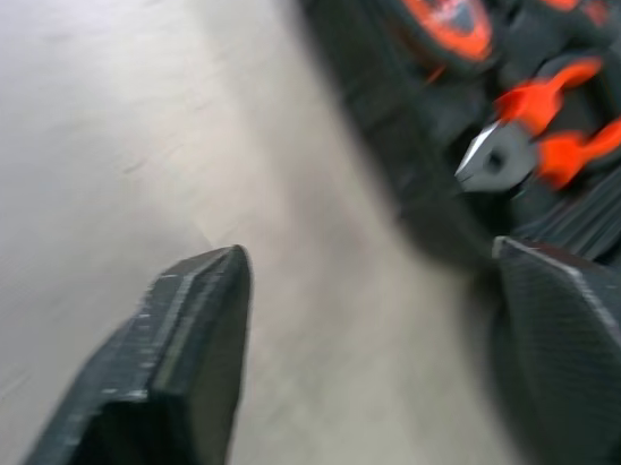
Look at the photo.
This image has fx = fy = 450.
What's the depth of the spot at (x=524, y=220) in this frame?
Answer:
Maybe 0.15m.
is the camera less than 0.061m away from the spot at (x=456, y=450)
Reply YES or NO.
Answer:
NO.
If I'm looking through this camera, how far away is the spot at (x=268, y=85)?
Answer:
The camera is 0.14m from the spot at (x=268, y=85).
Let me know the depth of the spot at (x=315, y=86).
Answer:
Maybe 0.14m.
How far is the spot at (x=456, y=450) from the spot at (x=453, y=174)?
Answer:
approx 0.08m
